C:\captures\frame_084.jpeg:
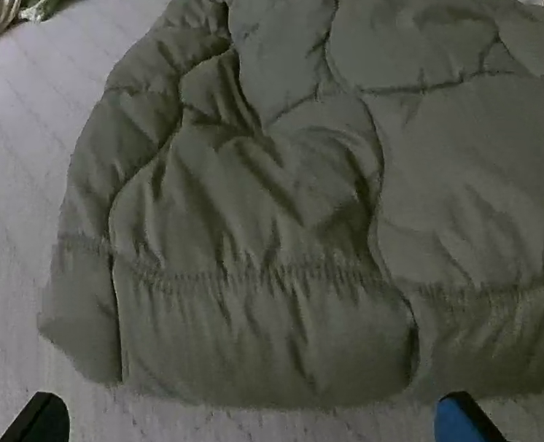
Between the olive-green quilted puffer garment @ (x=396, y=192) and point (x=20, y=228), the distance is 22.6 centimeters.
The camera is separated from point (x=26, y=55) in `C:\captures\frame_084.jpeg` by 43.1 centimeters.
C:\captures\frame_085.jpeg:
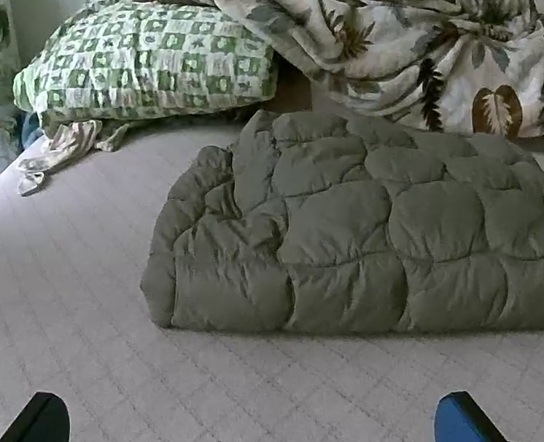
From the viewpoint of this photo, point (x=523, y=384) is 33.3 centimeters away.
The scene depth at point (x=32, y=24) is 104.8 centimeters.
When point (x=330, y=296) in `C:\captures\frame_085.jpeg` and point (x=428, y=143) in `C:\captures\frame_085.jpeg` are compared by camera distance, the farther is point (x=428, y=143) in `C:\captures\frame_085.jpeg`.
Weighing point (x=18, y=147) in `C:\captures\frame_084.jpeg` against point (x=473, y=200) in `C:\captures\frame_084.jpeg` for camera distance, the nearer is point (x=473, y=200) in `C:\captures\frame_084.jpeg`.
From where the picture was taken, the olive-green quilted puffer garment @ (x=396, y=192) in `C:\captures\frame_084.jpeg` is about 15.6 centimeters away.
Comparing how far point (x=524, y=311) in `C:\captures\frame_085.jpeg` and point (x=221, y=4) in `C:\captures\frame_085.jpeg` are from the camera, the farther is point (x=221, y=4) in `C:\captures\frame_085.jpeg`.
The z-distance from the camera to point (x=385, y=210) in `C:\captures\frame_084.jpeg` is 15.4 centimeters.
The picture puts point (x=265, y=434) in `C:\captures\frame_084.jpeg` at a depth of 17.4 centimeters.
